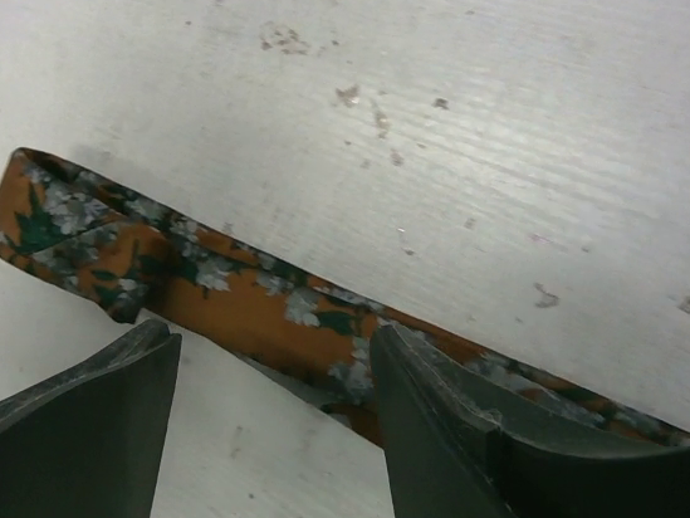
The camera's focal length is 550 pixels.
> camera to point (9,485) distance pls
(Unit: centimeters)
5.6 cm
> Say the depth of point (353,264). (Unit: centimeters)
19.6 cm
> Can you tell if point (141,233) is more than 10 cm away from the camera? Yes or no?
yes
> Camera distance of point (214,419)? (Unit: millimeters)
214 mm
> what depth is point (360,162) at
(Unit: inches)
7.7 in
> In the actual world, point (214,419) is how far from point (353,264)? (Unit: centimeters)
8.5 cm
